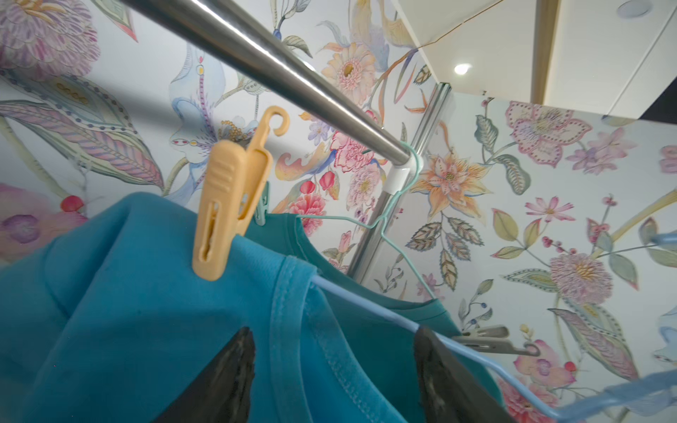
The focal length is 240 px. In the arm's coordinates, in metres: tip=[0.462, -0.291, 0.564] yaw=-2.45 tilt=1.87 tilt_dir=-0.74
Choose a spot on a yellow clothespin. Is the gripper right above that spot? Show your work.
Yellow clothespin: at (219, 206)
Where the gripper would land: (322, 370)
Gap right in the image: about -0.063 m
Gap up in the image: about 0.008 m
Image right, in the arm's axes = (cos(yaw), sin(yaw)) = (cos(-2.45), sin(-2.45)) = (-0.770, -0.638)
Image up, in the arm's axes = (-sin(yaw), cos(yaw)) = (0.638, -0.770)
Move = gap right * image right + gap up * image up = -0.063 * (-0.770, -0.638) + 0.008 * (0.638, -0.770) = (0.054, 0.034) m
Target = tip + move = (0.462, -0.291) + (0.054, 0.034) = (0.516, -0.257) m
Distance to move = sqrt(0.054^2 + 0.034^2) = 0.064 m
Lined up (within 0.02 m)? 0.064 >= 0.02, so no
